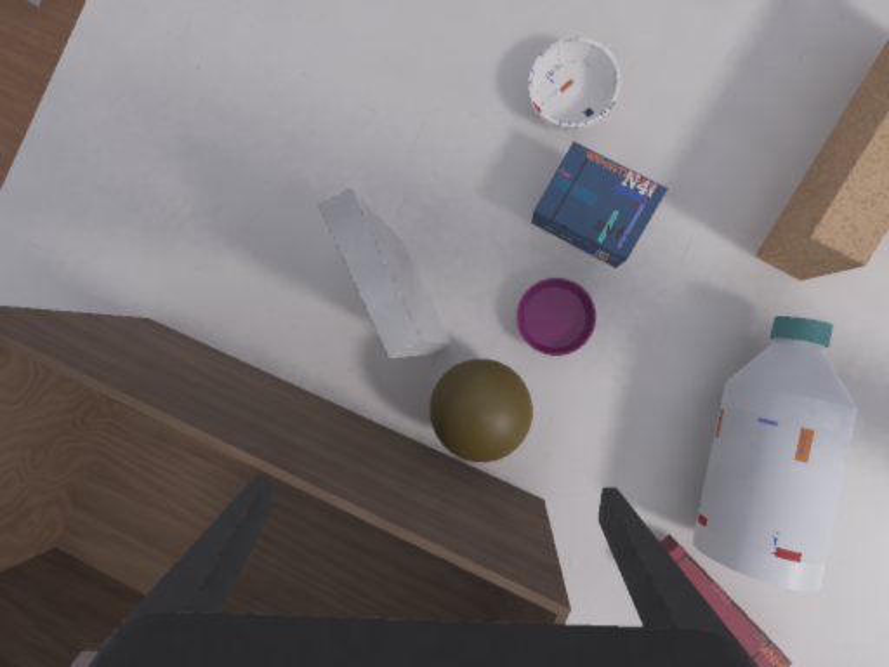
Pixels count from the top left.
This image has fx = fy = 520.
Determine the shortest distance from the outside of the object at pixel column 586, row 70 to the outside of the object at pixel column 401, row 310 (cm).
12.6
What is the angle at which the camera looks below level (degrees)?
83
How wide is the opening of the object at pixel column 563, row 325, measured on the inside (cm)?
5.0
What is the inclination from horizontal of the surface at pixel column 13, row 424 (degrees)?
90
